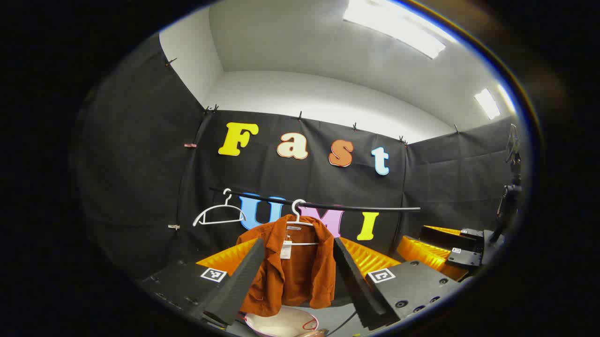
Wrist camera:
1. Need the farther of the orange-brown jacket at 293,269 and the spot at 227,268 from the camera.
The orange-brown jacket at 293,269, it's more distant.
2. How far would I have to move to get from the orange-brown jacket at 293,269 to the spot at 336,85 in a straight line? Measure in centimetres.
About 245.5 centimetres, straight-line.
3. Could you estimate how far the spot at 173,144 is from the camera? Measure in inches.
It's roughly 31.2 inches from the lens.
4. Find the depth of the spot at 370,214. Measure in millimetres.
Close to 1037 millimetres.
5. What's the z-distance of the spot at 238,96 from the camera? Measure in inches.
Its depth is about 69.2 inches.
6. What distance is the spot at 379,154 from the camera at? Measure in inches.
43.9 inches or so.
